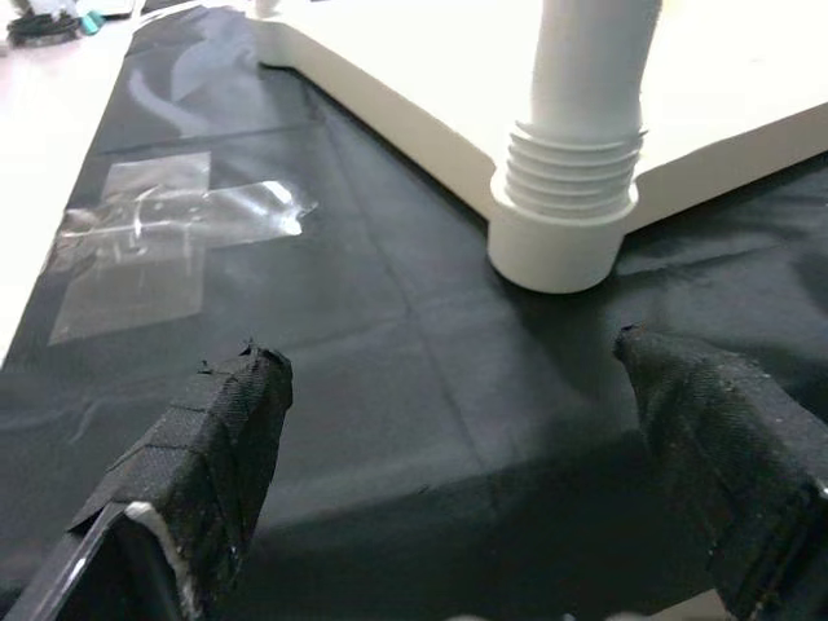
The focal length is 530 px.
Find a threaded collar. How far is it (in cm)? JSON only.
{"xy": [575, 162], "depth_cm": 17.5}
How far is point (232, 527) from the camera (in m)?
0.076
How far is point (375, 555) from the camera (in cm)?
14.4
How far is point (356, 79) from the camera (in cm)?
33.2
